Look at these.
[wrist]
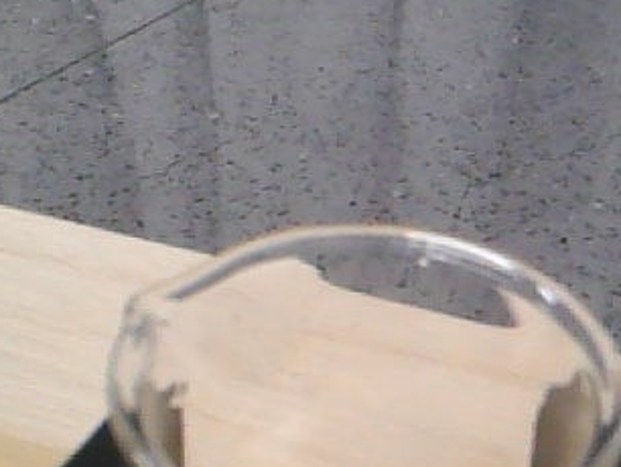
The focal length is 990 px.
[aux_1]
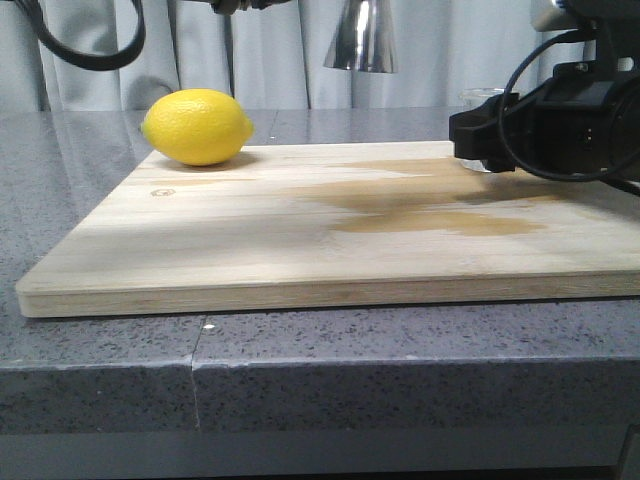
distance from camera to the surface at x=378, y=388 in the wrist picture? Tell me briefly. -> Maybe 0.113 m.
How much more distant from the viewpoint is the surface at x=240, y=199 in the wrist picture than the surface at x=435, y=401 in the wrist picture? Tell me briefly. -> Something like 0.168 m.
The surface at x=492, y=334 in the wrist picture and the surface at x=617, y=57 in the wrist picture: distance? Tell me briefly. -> Estimated: 0.300 m.
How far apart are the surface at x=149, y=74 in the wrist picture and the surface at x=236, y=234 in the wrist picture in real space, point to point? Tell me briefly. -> My estimate is 0.119 m.
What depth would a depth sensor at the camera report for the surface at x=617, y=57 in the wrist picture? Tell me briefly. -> Somewhere near 0.379 m.
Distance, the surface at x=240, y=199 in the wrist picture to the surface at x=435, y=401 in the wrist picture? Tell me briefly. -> 0.174 m
